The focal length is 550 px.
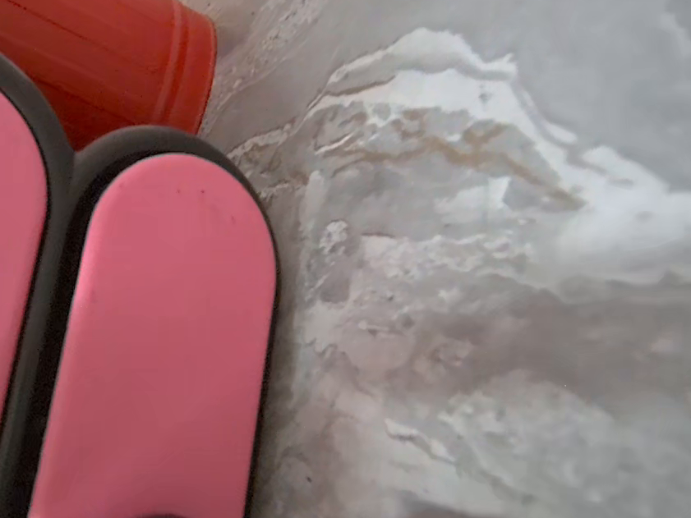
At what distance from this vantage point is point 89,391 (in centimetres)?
10.3

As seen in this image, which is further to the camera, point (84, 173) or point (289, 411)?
point (289, 411)

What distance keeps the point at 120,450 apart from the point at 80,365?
19mm

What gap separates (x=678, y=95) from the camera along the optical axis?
9.9 cm

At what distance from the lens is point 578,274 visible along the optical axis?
10.1cm

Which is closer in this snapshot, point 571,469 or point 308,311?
point 571,469

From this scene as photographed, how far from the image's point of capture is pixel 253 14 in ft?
0.715

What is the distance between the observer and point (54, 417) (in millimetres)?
98

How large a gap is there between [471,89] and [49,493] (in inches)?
4.51

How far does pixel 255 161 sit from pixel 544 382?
0.384 feet

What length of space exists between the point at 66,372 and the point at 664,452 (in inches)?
3.81

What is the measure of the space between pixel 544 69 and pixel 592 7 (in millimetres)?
10

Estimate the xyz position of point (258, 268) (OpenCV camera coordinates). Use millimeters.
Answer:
(-23, 2, 141)

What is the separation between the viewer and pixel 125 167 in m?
0.122

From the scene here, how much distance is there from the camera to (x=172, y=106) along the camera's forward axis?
21.6cm

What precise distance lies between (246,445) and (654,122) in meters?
0.095

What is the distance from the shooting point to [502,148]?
11.8 cm

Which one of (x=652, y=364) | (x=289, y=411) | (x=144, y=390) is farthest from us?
(x=289, y=411)

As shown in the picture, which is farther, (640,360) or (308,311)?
(308,311)

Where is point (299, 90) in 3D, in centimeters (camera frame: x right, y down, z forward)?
(-1.6, -4.8, 17.8)

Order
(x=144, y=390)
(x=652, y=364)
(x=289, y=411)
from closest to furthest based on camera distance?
(x=652, y=364) → (x=144, y=390) → (x=289, y=411)

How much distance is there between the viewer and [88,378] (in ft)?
0.340

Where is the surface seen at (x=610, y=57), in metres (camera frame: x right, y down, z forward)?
(0.040, -0.030, 0.109)
